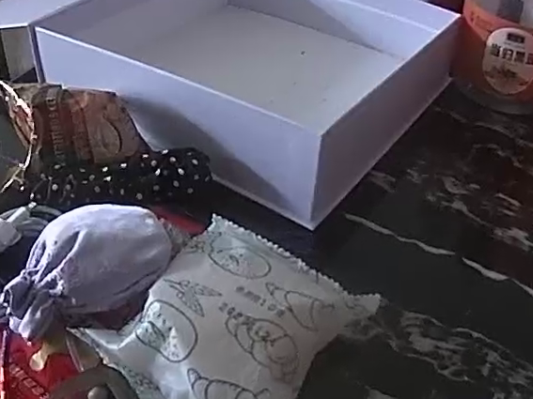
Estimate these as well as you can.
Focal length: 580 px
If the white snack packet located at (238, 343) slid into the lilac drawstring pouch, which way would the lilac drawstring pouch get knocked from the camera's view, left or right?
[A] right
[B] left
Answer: [B] left
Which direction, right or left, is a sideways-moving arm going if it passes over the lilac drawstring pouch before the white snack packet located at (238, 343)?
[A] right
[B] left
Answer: [A] right
